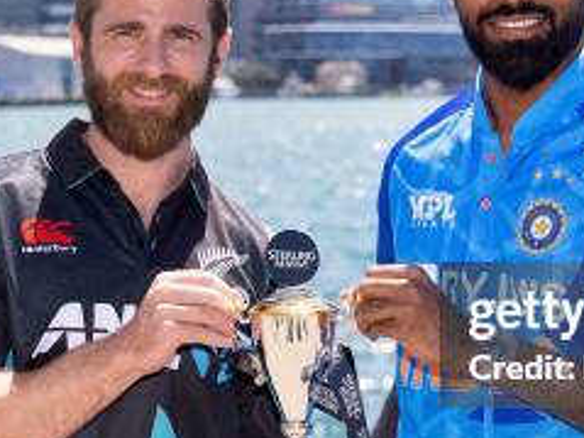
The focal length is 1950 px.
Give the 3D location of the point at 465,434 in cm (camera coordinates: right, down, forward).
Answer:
(33, 41, 372)

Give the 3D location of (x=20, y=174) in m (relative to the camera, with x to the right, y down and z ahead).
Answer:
(-0.54, -0.09, 3.90)

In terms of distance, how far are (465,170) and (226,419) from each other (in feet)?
2.38

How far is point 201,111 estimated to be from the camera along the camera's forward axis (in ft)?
13.2

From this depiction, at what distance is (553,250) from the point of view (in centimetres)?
363

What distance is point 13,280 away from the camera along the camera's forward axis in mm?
3799

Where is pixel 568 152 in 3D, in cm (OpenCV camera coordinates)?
(52, -12, 366)

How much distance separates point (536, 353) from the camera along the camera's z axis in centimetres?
354

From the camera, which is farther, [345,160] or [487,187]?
[345,160]

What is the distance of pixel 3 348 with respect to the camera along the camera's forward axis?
3.80 metres

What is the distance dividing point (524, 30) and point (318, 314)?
2.23 feet

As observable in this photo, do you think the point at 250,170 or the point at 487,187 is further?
the point at 250,170

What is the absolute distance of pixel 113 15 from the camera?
153 inches

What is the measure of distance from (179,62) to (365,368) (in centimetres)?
1789

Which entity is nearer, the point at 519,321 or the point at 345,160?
the point at 519,321

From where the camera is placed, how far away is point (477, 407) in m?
3.69

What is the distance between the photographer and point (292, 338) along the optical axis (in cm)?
367

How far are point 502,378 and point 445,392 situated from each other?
0.60 feet

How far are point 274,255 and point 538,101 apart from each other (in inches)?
23.4

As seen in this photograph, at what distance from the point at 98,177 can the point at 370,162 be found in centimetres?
7372

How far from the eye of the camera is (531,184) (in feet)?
12.0
